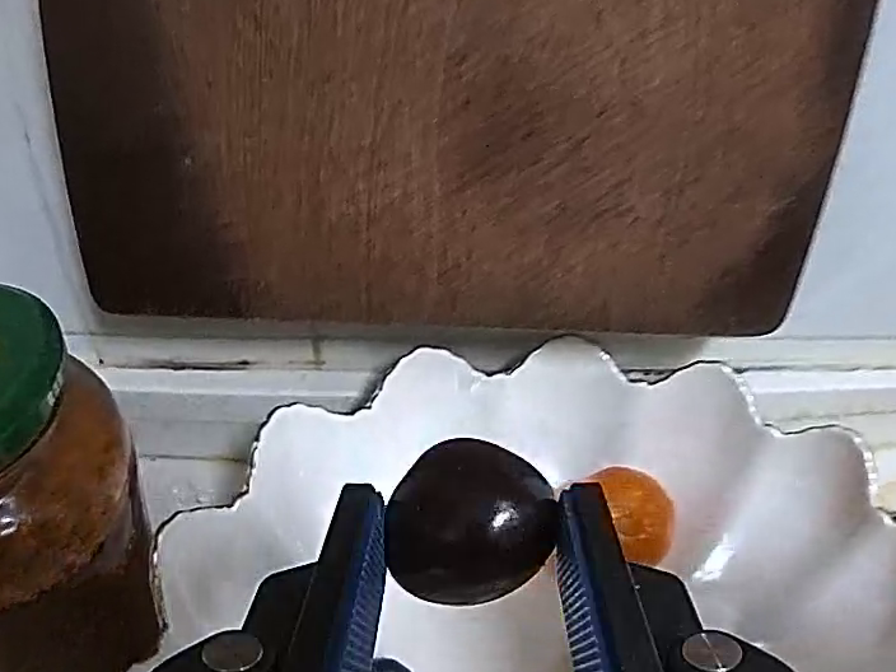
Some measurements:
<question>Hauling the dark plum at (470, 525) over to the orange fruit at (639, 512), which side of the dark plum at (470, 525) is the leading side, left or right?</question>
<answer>right</answer>
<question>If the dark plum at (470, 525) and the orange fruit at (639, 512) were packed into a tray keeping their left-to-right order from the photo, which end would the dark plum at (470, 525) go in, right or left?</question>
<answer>left</answer>
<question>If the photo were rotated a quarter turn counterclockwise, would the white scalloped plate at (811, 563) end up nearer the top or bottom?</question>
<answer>top</answer>
